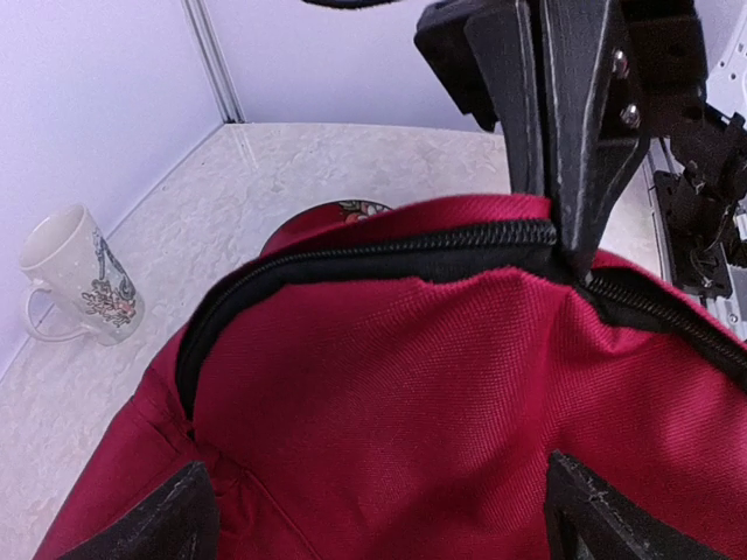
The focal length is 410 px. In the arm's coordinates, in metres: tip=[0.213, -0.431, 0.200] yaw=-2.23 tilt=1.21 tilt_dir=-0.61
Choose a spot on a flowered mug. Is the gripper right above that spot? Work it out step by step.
Flowered mug: pixel (68, 261)
Going straight down, the gripper lands at: (421, 551)
Error right in the image ≈ -0.291 m
Error up in the image ≈ 0.196 m
Image right, in the arm's axes = (cos(yaw), sin(yaw)) = (cos(-2.23), sin(-2.23)) = (-0.612, -0.790)
Image up, in the arm's axes = (-sin(yaw), cos(yaw)) = (0.790, -0.612)
Move = error right * image right + error up * image up = -0.291 * (-0.612, -0.790) + 0.196 * (0.790, -0.612) = (0.333, 0.110) m
New position = tip + move = (0.213, -0.431) + (0.333, 0.110) = (0.546, -0.321) m
Distance to move = sqrt(0.333^2 + 0.110^2) = 0.351 m
Lined up (within 0.02 m)? 0.351 >= 0.02, so no
